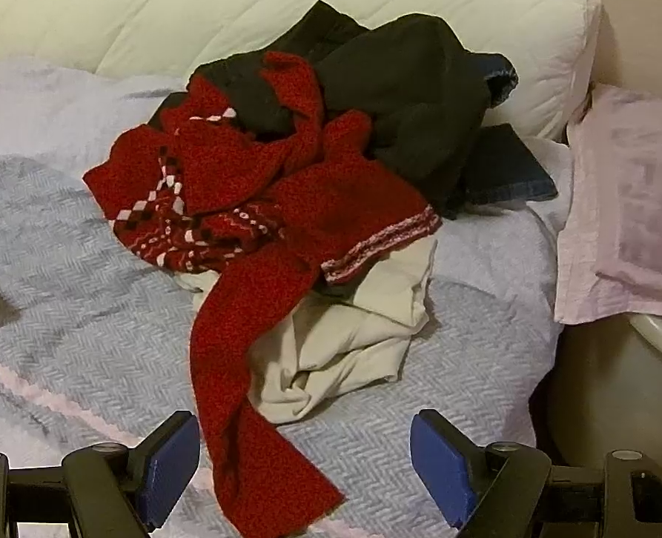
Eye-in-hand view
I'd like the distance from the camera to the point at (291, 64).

Its depth is about 72.6 centimeters.

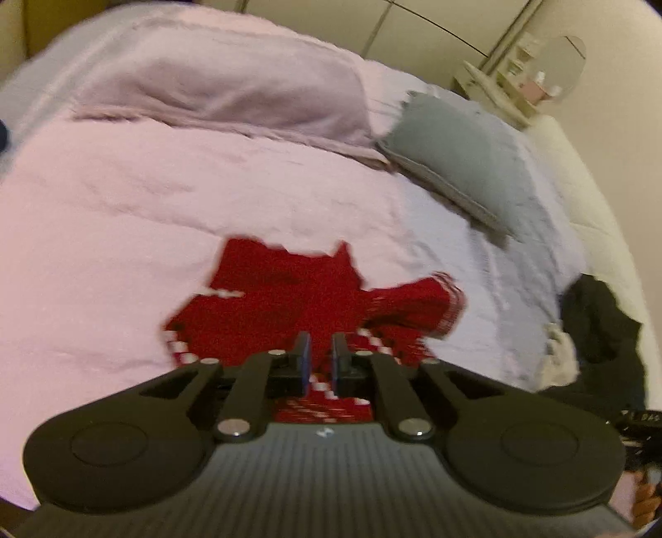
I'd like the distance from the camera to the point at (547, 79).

Its depth is about 108.1 centimeters.

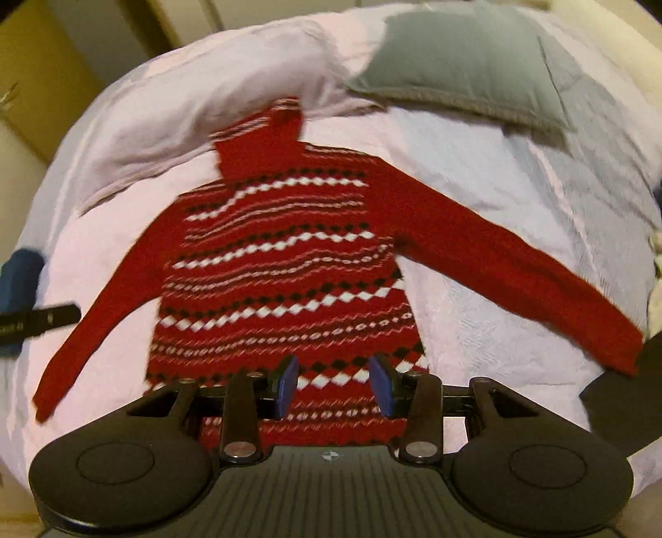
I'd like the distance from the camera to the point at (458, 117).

Its depth is about 48.2 centimeters.

